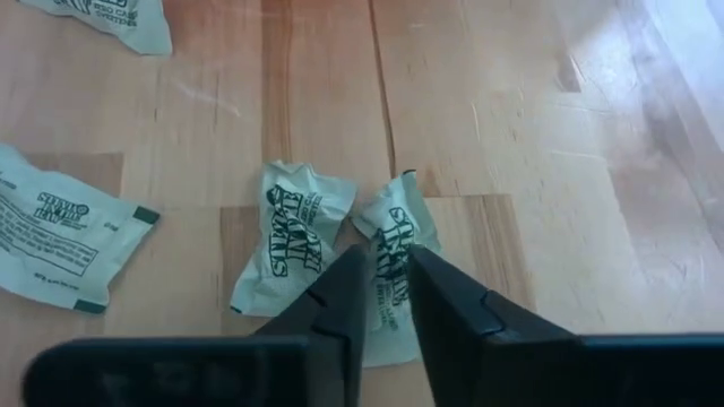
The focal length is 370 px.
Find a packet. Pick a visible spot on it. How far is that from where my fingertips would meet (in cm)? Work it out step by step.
Where the fingertips would meet: at (396, 264), depth: about 10.9 cm
Packet: at (74, 231), depth: about 10.4 cm
Forward = object depth - fingertip depth = 10.4 - 10.9 = -0.5 cm
Right of the fingertips: about -9.2 cm
Down from the fingertips: about -1.0 cm
Total distance = sqrt(forward^2 + right^2 + down^2) = sqrt((-0.5)^2 + (-9.2)^2 + (-1.0)^2) = 9.3 cm
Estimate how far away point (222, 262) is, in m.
0.111
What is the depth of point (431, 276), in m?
0.085
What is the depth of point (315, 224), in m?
0.112
